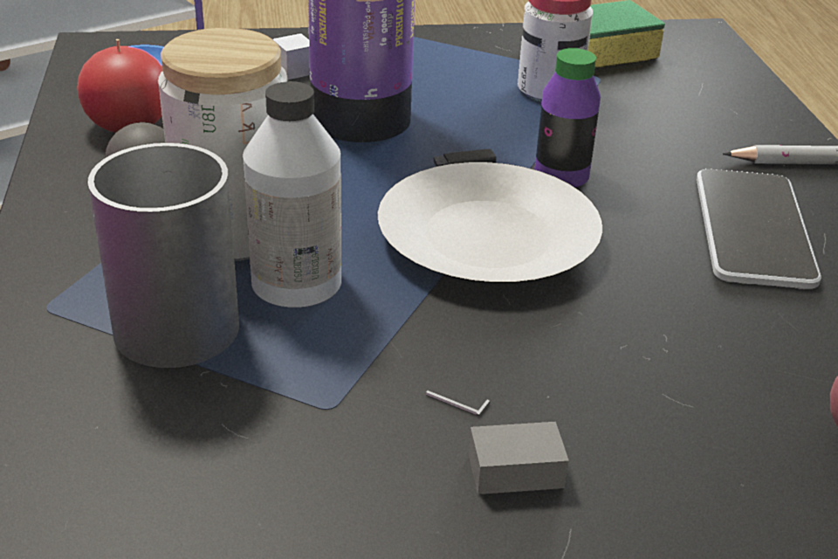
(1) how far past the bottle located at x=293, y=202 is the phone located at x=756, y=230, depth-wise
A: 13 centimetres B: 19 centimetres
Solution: A
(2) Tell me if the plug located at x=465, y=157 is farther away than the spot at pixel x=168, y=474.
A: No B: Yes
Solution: B
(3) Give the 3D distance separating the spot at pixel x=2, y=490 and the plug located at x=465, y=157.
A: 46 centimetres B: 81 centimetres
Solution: A
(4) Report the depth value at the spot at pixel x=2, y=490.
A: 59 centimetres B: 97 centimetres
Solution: A
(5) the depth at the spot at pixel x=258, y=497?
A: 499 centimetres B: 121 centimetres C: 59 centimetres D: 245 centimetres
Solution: C
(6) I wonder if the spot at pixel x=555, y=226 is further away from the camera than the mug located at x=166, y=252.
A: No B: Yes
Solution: B
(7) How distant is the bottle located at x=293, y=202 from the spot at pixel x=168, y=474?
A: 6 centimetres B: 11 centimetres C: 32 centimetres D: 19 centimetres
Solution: D
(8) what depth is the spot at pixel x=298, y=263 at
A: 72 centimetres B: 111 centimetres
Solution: A
